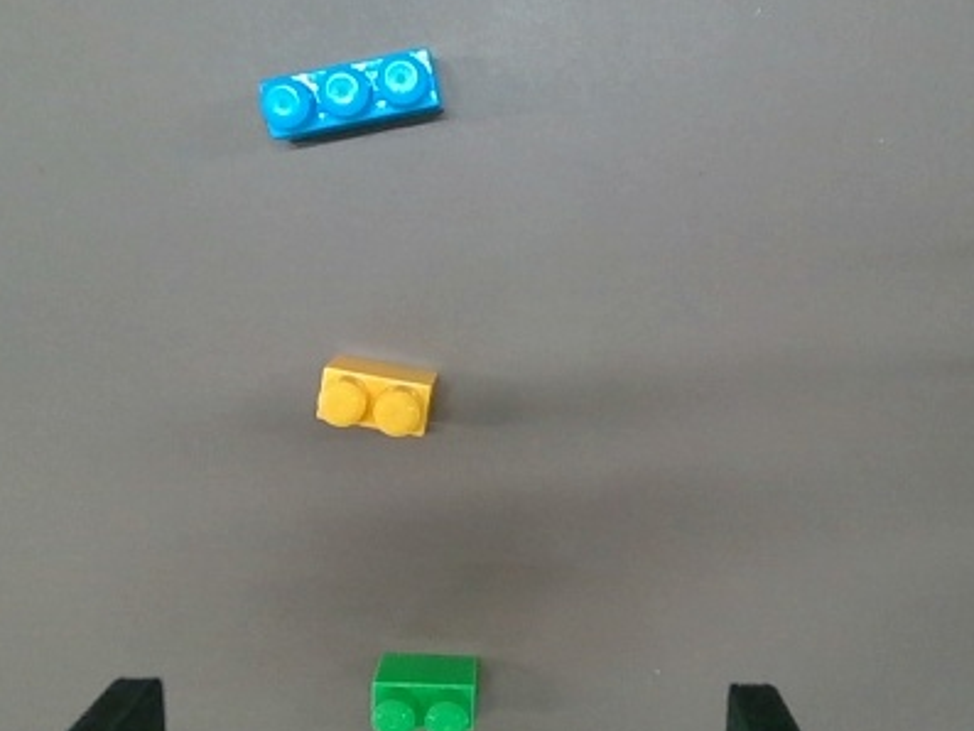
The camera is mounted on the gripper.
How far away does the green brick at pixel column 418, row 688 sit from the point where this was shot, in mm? 582 mm
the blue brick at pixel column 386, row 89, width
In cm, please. 3.3 cm
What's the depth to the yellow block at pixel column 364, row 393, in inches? 21.3 in
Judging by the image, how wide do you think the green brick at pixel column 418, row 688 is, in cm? 4.4 cm
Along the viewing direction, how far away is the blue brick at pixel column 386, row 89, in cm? 50.4 cm
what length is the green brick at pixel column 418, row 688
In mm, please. 63 mm
